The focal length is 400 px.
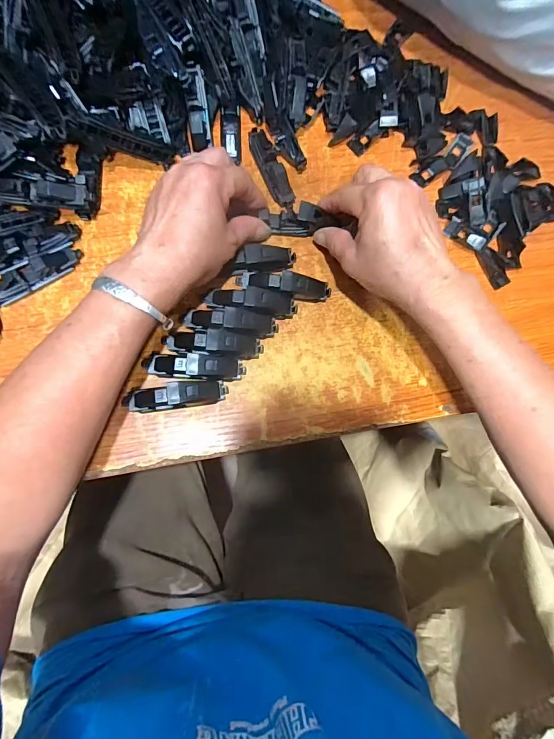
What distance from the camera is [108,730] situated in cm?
22.4

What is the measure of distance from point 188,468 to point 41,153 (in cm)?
33.6

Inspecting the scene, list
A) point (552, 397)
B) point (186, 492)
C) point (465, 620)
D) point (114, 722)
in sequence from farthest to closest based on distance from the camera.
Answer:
point (465, 620) > point (186, 492) > point (552, 397) > point (114, 722)

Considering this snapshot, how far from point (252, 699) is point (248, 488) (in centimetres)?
24.4

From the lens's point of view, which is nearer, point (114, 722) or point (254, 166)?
point (114, 722)

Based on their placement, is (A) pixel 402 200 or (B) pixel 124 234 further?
(B) pixel 124 234

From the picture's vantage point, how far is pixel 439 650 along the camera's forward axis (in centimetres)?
54.0

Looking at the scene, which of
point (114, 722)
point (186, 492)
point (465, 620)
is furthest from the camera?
point (465, 620)

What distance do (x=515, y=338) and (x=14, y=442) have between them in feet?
1.07

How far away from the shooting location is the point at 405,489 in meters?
0.73

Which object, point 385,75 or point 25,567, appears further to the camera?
point 385,75

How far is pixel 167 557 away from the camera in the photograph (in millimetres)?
406

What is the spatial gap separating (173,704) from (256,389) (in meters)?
0.22

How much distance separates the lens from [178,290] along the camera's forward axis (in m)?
0.29

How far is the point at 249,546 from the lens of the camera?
485mm

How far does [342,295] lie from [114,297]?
0.645 feet

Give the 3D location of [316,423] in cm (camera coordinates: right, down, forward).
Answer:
(3.4, 4.6, 34.3)

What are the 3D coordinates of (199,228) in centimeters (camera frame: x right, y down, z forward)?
(-5.6, -10.1, 28.6)

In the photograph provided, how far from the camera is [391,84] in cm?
39.1

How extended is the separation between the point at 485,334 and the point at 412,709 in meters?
0.24

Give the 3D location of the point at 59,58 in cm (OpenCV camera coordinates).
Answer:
(-16.8, -24.0, 30.8)

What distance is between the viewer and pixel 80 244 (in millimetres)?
343

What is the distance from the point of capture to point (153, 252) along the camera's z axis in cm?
28.0
